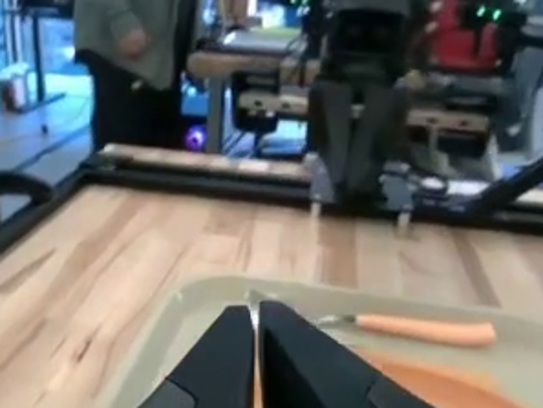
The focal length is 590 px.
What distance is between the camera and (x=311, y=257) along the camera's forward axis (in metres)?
0.649

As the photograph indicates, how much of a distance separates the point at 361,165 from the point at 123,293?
0.264 m

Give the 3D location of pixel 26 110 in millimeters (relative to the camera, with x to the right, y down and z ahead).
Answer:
(-1932, -737, 4490)

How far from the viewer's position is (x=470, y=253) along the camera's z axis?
693 mm

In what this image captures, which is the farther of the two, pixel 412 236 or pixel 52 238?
pixel 412 236

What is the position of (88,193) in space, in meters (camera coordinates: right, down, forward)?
(-0.244, -0.015, 0.768)

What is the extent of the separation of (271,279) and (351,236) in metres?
0.189

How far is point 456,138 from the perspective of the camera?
44.5 cm

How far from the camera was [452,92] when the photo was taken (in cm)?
42.2

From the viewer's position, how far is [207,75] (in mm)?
1987

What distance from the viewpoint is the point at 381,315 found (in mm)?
526

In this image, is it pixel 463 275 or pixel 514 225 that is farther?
pixel 514 225

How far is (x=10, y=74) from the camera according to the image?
4402 mm

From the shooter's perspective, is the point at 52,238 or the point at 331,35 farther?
the point at 52,238

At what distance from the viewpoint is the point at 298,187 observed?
0.813 m

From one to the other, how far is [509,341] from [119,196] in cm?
48.3

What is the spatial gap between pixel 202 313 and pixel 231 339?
43.8 cm

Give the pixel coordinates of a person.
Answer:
[138, 0]
